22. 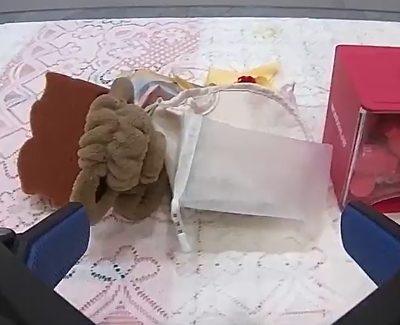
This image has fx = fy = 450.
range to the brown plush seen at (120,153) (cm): 32
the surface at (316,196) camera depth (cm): 38
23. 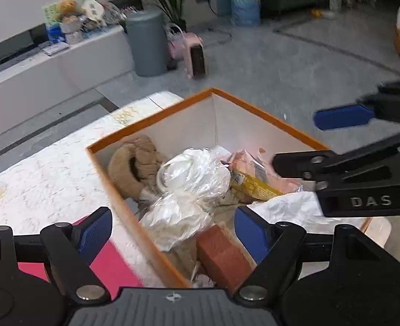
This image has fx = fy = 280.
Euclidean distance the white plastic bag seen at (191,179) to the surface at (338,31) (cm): 251
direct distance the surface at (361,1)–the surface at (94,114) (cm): 432
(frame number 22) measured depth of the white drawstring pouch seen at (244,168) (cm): 37
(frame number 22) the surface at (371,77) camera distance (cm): 36
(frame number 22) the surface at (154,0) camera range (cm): 182
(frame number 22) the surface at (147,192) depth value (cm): 39
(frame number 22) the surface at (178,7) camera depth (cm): 182
